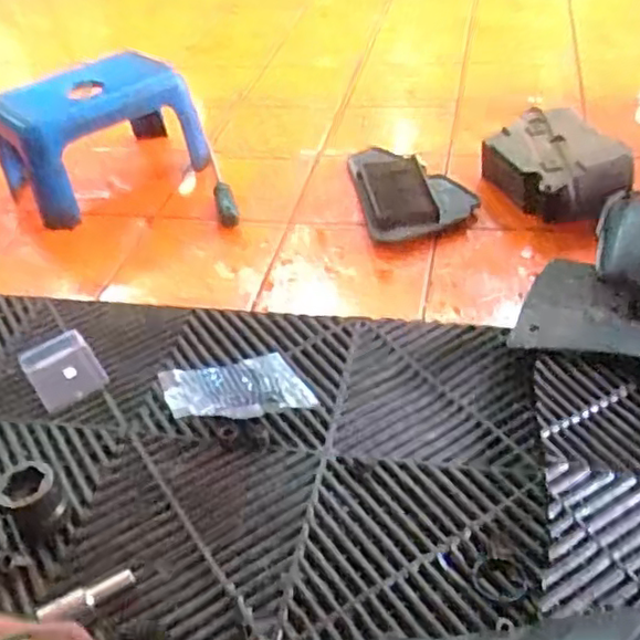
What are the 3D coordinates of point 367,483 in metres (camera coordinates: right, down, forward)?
(0.043, 0.148, 0.621)

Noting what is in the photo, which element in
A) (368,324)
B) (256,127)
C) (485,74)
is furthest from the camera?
(485,74)

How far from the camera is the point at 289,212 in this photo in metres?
1.047

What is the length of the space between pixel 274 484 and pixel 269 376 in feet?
0.416

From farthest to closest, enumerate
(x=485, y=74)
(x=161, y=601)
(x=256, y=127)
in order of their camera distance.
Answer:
(x=485, y=74) > (x=256, y=127) > (x=161, y=601)

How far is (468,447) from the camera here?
64.2 centimetres

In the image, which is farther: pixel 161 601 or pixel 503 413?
pixel 503 413

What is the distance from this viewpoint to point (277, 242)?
955 millimetres

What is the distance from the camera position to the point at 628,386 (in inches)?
26.25

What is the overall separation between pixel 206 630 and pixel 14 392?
14.54 inches

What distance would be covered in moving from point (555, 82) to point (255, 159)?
26.39 inches

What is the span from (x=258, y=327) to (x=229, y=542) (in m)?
0.287

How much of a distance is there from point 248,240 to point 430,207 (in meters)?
0.248

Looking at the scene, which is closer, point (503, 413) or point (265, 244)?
point (503, 413)

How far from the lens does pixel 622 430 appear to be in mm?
630

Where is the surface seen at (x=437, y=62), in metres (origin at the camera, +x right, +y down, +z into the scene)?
(0.237, -0.519, 1.466)

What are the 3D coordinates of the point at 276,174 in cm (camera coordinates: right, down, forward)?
(-6.9, -23.2, 114.1)

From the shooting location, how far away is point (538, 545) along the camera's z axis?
55.2 cm

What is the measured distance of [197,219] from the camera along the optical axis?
101.5 centimetres

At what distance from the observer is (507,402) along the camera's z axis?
0.673 meters

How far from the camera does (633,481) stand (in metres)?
0.589

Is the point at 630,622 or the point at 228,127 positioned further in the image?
the point at 228,127
